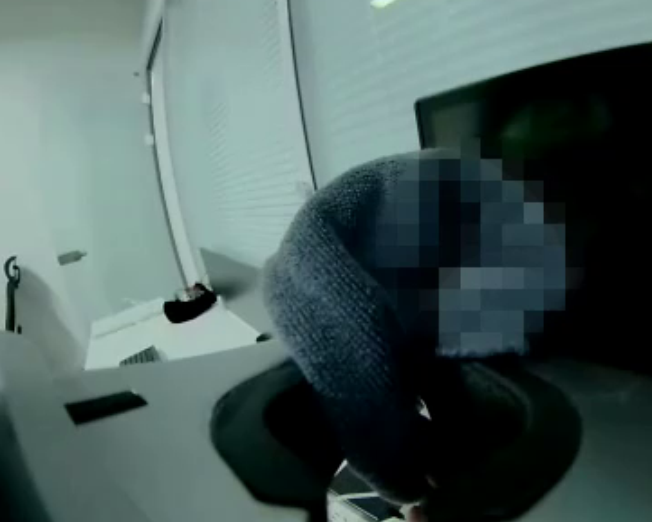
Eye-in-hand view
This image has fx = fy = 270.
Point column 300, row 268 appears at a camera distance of 8.3 centimetres.
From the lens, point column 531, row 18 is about 14.1 centimetres away.
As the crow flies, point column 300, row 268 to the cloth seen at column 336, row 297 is 1.4 centimetres.
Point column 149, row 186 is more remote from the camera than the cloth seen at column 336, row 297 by 203.9 centimetres.
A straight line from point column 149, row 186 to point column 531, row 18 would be 260.0 centimetres long.
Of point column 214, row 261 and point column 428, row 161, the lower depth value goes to point column 428, row 161.
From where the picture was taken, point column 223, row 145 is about 75.8 centimetres away.
